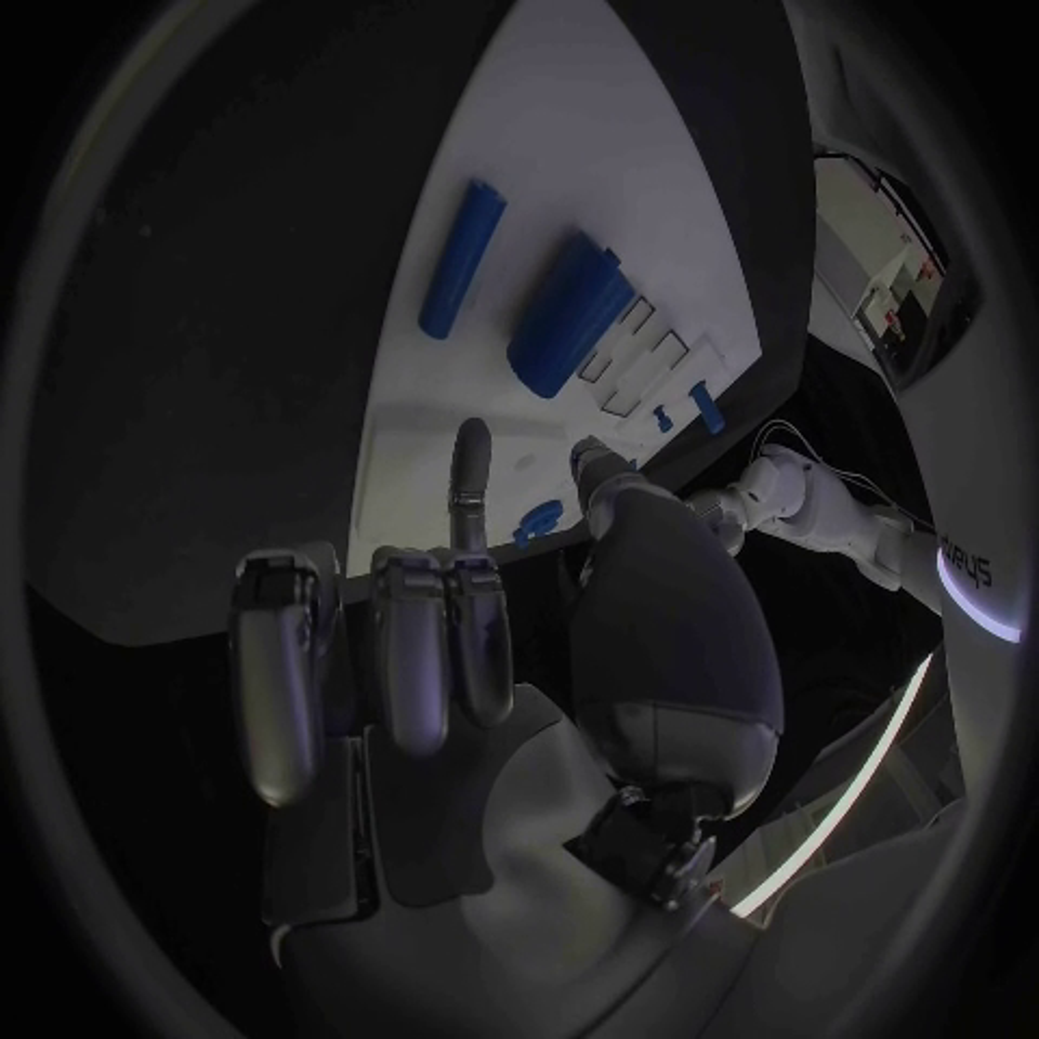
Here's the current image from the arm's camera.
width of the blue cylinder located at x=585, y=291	0.03 meters.
